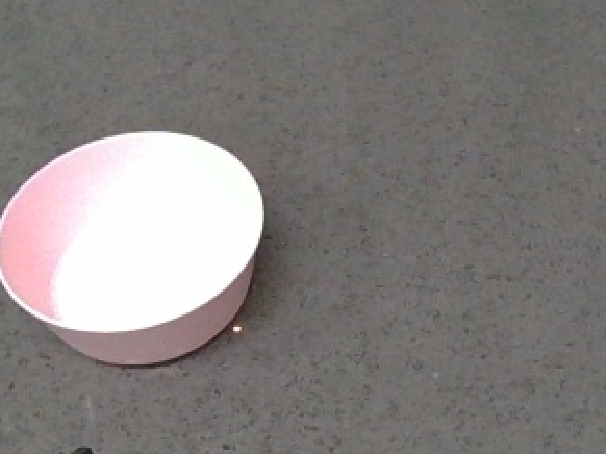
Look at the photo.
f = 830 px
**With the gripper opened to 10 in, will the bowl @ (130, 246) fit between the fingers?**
yes

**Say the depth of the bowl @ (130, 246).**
16.8 in

